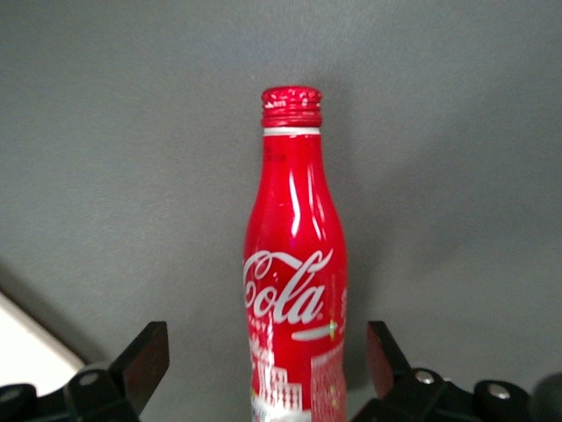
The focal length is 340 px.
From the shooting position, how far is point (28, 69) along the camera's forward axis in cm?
17.6

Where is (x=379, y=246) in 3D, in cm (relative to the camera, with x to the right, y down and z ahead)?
(5.3, 2.0, 18.9)

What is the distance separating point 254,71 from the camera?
0.17 meters

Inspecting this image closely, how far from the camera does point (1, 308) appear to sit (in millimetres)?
197

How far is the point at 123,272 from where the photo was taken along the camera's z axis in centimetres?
19.5

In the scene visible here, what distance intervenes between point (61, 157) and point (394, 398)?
196 mm

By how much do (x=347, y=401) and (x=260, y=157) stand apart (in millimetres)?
156

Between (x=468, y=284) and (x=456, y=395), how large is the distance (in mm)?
113

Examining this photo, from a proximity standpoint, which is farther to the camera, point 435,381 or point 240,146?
point 240,146

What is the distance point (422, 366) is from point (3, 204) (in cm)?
26.0

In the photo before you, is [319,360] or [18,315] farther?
[18,315]

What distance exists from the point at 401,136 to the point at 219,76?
100mm

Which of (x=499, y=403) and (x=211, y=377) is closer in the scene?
(x=499, y=403)

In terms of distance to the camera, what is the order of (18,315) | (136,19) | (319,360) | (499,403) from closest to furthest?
(499,403)
(319,360)
(136,19)
(18,315)

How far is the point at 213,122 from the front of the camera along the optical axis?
179mm

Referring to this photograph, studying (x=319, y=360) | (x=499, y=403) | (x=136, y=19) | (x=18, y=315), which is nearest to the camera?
(x=499, y=403)

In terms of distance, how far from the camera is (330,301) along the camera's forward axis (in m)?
0.14

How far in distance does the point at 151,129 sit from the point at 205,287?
0.09 metres

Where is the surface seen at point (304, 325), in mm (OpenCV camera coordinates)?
(8, 46, 137)

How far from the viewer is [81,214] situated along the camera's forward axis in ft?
0.62

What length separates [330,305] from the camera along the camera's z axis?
140mm

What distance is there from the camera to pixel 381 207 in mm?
185

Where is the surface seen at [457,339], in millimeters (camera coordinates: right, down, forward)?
(101, 75, 197)
